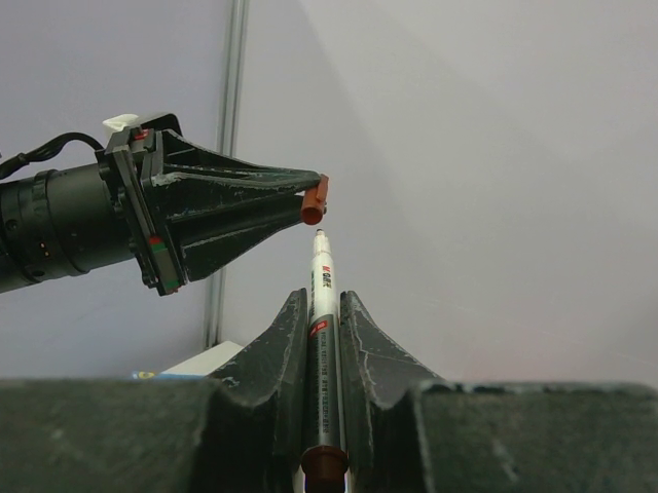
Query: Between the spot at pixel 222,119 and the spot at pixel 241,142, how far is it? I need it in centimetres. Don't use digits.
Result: Six centimetres.
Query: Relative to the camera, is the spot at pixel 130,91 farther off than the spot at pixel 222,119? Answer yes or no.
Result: No.
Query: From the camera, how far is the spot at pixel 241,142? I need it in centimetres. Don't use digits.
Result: Ninety-four centimetres.
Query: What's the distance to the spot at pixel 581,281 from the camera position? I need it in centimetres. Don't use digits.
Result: Sixty-eight centimetres.
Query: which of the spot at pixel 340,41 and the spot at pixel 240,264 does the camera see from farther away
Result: The spot at pixel 240,264.
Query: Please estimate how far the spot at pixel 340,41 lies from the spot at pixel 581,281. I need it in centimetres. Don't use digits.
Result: Fifty-eight centimetres.
